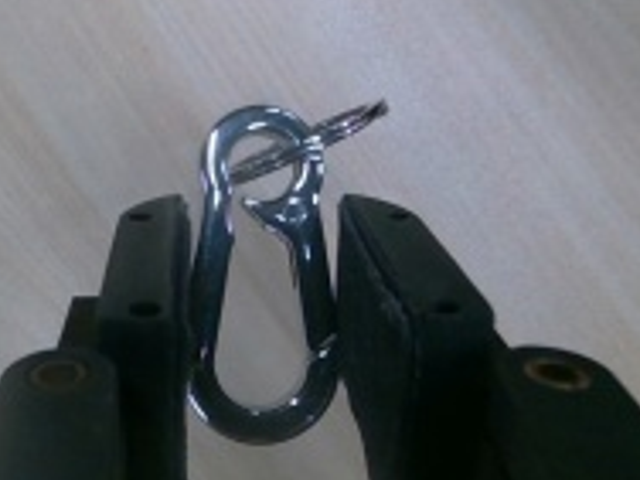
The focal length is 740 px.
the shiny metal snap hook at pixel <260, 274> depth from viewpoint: 16.3 centimetres
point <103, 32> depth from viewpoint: 15.2 centimetres
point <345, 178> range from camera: 16.2 centimetres
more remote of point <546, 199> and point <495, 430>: point <546, 199>
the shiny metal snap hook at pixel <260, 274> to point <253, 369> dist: 2.2 centimetres
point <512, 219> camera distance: 16.6 centimetres
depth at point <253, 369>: 16.6 centimetres
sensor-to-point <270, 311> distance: 16.5 centimetres
